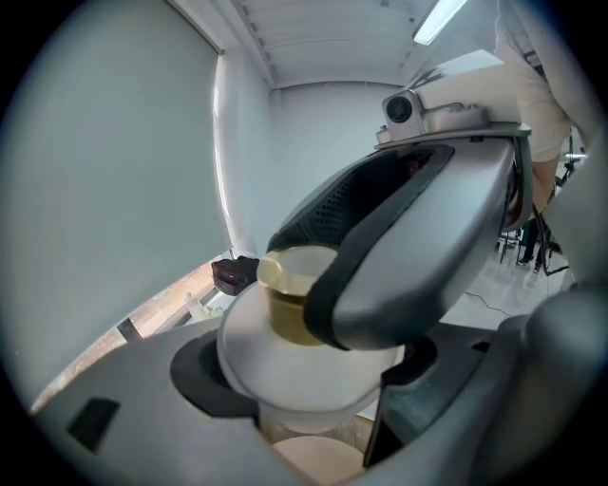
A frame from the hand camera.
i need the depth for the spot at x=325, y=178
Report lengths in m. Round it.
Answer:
About 1.96 meters
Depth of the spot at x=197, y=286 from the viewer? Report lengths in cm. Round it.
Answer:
About 96 centimeters
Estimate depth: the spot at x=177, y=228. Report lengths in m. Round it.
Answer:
About 0.65 meters
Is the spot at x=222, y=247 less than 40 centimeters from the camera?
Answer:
No
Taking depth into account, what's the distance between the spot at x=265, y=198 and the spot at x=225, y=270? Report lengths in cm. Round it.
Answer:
About 88 centimeters
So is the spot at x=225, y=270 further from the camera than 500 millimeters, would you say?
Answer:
Yes
